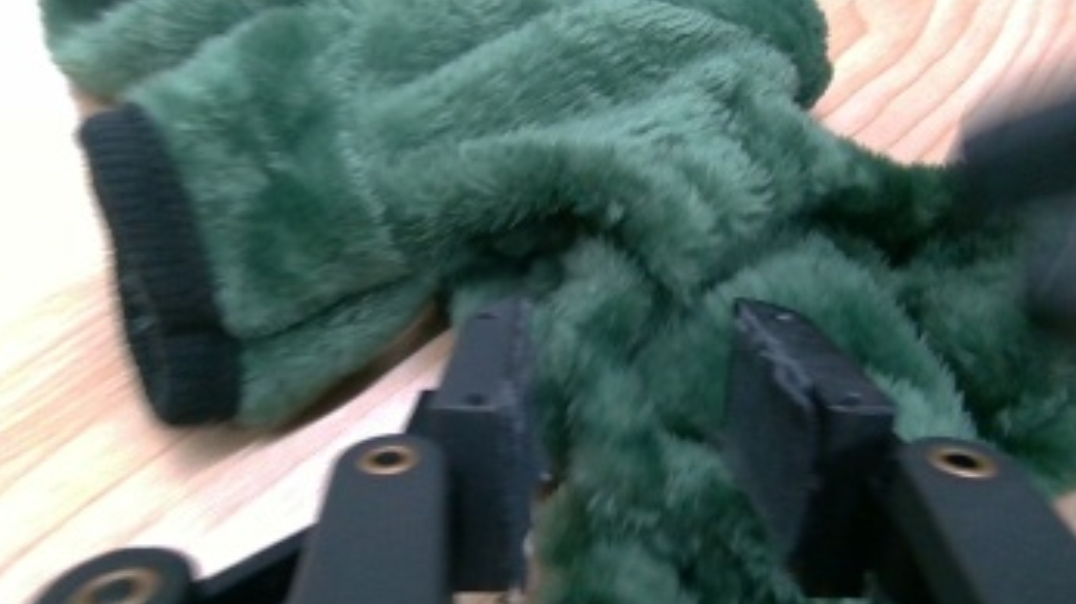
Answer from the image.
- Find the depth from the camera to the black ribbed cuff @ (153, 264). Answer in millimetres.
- 106 millimetres
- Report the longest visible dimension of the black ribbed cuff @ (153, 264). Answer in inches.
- 2.1 inches
